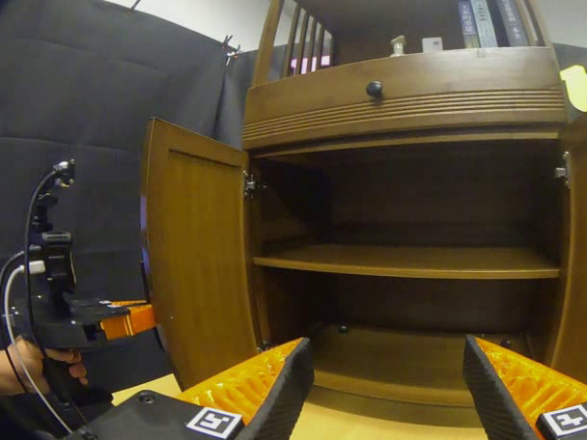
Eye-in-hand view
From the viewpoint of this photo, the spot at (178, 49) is 1.064 meters away.
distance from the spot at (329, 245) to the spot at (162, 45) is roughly 1.115 meters
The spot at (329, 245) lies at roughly 0.728 meters from the camera.
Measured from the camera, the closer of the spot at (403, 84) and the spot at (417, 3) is the spot at (403, 84).
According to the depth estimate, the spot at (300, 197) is 0.738 meters from the camera.
